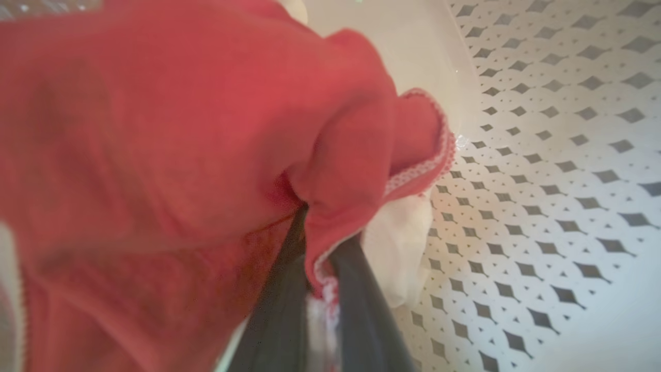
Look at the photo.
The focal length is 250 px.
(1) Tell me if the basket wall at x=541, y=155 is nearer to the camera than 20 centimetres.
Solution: yes
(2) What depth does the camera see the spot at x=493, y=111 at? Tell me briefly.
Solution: I'd estimate 13.3 centimetres.
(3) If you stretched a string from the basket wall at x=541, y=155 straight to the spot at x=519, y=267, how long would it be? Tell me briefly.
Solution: 5.4 centimetres
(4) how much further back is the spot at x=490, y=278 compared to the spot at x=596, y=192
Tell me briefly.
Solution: Something like 2.0 centimetres.
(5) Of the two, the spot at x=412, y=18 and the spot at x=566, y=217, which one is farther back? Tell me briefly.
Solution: The spot at x=412, y=18, by depth.
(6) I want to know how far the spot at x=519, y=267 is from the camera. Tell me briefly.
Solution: 11.2 centimetres from the camera.
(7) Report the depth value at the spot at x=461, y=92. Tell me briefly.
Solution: Estimated at 14.1 centimetres.
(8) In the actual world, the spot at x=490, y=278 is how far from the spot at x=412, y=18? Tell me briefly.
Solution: About 13.5 centimetres, straight-line.
